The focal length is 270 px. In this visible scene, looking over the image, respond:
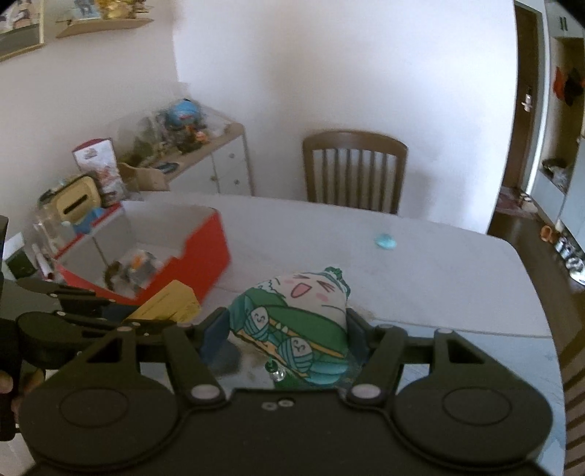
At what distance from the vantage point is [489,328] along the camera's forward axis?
313 mm

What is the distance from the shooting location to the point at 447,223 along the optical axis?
1.199m

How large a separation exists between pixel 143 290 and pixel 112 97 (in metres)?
0.997

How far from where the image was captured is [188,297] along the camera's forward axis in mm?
249

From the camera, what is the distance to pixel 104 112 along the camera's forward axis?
0.794 m

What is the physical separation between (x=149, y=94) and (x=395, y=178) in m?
1.174

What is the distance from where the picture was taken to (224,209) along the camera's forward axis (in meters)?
0.649

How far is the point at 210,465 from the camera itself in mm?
35

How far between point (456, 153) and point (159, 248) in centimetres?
119.3

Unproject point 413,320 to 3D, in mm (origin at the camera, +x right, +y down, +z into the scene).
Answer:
(180, 100, 351)

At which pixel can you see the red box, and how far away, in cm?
(205, 242), 40.2 cm

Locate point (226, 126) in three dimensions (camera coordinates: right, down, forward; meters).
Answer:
(-0.292, -0.588, 1.177)

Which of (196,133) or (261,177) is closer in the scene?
(196,133)

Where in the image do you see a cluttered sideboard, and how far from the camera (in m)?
(190, 154), 0.992 m

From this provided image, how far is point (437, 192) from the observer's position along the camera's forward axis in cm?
112.6

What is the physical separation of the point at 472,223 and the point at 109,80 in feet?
5.867

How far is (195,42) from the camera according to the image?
0.985 meters

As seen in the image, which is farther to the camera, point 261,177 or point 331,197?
point 261,177
